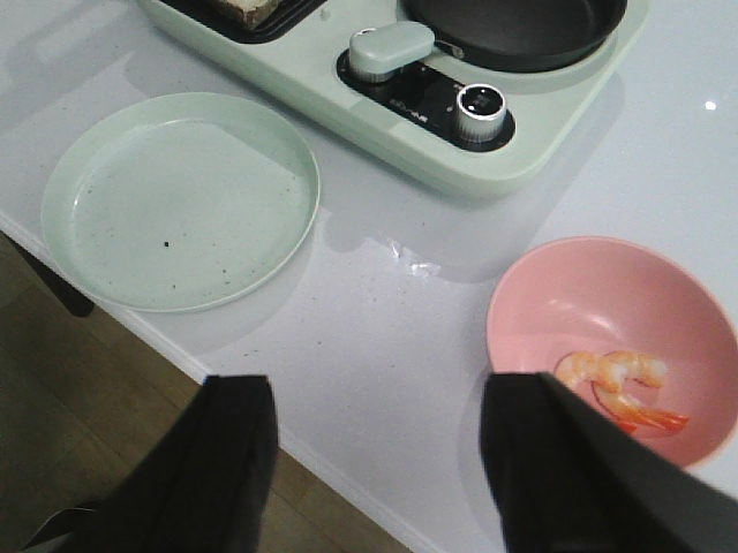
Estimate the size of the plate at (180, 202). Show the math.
Actual size ≈ 18.2 cm
Edge pixels: (42, 212), (318, 192)
Size in the image = √((318 - 42)² + (212 - 192)²) = 277 px
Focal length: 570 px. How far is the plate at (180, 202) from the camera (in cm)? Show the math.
Depth = focal length × actual size / size in the image = 570 × 18.2 / 277 = 37.5 cm
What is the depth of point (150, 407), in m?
1.12
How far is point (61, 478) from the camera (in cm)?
104.6
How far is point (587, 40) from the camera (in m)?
0.40
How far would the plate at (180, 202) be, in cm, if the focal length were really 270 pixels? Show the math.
Depth = focal length × actual size / size in the image = 270 × 18.2 / 277 = 17.7 cm
